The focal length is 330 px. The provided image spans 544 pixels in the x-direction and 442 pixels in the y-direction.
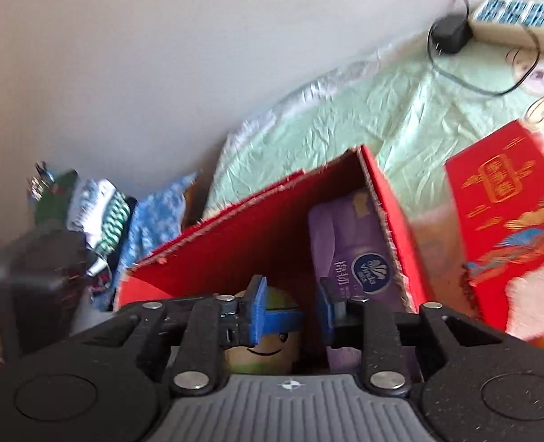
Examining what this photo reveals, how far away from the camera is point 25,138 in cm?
71.4

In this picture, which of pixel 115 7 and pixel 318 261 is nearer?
pixel 318 261

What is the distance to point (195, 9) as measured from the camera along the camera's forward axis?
45.5 cm

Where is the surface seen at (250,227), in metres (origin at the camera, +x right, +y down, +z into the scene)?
(-0.018, 0.006, 0.279)

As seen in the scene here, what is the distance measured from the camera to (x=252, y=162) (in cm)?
53.0

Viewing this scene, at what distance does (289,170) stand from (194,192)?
27.9cm

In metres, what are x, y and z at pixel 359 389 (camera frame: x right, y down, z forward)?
(0.016, 0.032, 0.055)

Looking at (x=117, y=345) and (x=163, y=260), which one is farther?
(x=163, y=260)

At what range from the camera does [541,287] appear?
0.12 metres

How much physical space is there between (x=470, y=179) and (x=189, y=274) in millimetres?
269

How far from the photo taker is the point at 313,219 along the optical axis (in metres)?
0.24

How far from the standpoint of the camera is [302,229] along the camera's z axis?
0.918ft

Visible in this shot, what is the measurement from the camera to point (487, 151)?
0.662ft

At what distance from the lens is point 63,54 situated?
1.710 feet

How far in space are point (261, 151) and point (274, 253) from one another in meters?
0.27

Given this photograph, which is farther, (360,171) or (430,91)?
(430,91)

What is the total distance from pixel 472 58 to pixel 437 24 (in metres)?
0.08

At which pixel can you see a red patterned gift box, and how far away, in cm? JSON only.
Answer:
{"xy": [516, 215], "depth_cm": 15.5}

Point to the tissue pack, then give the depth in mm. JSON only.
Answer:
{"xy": [354, 242], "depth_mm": 213}
